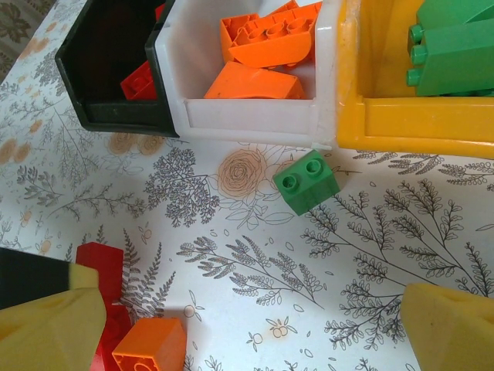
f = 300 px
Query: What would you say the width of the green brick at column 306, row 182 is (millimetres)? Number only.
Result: 31
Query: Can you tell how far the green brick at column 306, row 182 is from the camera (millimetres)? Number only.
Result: 173
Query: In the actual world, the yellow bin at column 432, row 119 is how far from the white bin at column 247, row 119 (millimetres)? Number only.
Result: 104
